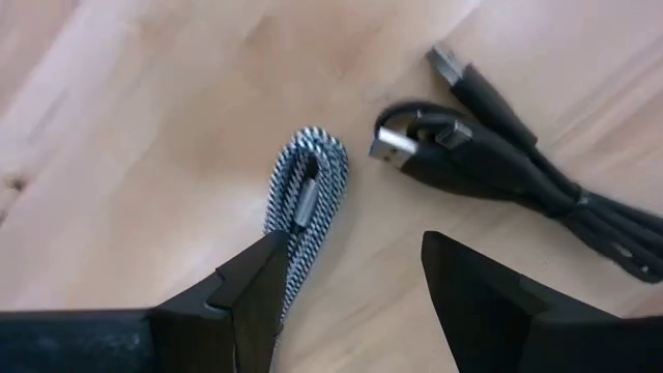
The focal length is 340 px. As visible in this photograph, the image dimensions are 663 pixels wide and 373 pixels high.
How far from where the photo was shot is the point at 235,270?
75 mm

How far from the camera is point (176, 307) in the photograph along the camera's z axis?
5.9 centimetres

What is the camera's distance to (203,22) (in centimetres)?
10.8

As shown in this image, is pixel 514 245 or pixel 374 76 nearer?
pixel 374 76

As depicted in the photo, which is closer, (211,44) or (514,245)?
(211,44)

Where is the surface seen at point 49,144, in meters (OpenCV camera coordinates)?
(-0.106, -0.017, 0.124)

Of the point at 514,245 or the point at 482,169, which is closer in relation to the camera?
the point at 482,169

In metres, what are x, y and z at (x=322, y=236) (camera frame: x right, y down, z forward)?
(-0.004, 0.018, 0.130)

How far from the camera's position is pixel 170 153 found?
12.4 centimetres

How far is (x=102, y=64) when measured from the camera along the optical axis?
0.113 meters

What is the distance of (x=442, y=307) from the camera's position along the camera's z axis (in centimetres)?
9.2

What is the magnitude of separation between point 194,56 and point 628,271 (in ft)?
0.575

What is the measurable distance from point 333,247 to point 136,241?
0.267ft

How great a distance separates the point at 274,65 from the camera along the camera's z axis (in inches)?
4.41

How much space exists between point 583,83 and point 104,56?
0.162 metres

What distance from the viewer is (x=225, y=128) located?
0.393 feet
